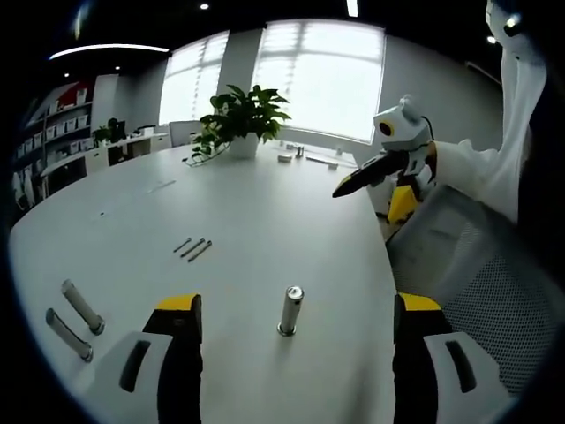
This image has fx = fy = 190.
Say the depth of point (420,120). Report lengths in cm.
=> About 19.6 centimeters
what depth is point (175,171) at
Report lengths in cm.
=> About 54.8 centimeters
How far does the camera sit from point (246,177) in cm?
=> About 56.7 centimeters
Depth to point (331,277), please. Report lengths in cm.
=> About 24.0 centimeters
Point (340,102) is how far from the camera in cm?
=> About 206.4 centimeters
Tell me the distance from the viewpoint to point (262,69). Report lengths in cm.
=> About 208.0 centimeters
Depth estimate for point (316,130), please. Report lengths in cm.
=> About 230.4 centimeters
